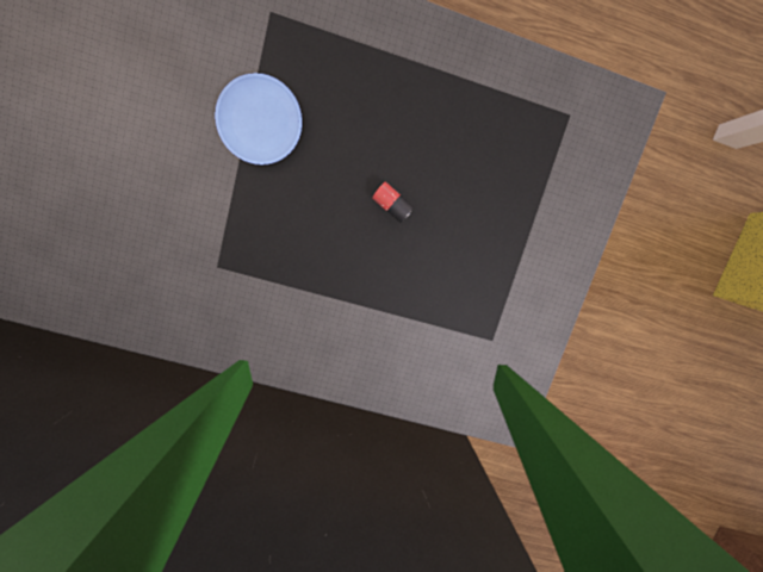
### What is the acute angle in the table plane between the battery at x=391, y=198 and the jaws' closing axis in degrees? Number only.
39

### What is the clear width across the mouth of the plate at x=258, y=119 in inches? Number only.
4.9

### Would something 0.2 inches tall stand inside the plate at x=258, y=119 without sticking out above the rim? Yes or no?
Yes

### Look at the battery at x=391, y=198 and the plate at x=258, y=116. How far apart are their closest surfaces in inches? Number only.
5.7

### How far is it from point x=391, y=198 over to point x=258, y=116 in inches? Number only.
9.7

